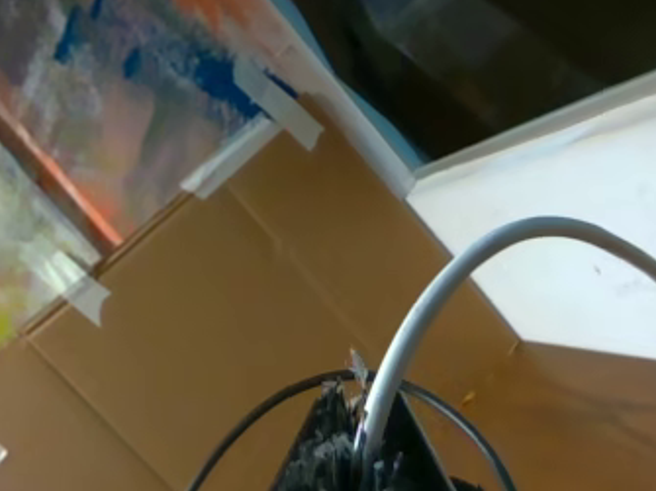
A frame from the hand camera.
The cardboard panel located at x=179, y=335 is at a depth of 1027 millimeters.
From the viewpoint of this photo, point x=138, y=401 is 1005 millimeters away.
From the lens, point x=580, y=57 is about 695 millimeters away.
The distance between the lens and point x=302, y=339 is 1076 millimeters.
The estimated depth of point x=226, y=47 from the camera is 1082 millimeters.
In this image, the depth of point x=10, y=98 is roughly 992 millimeters.
